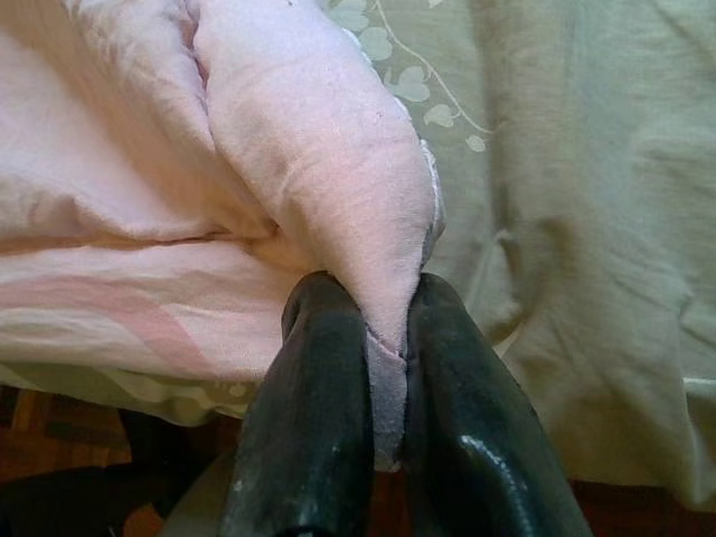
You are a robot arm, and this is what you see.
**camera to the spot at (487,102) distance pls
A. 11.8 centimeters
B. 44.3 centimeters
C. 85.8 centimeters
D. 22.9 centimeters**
D.

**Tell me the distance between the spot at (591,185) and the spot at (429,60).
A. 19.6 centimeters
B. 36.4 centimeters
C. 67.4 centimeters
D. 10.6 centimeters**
D.

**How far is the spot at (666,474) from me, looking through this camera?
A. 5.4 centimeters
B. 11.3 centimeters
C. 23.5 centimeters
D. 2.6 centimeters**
C.

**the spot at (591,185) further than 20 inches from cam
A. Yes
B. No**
B.

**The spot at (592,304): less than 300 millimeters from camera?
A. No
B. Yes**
B.

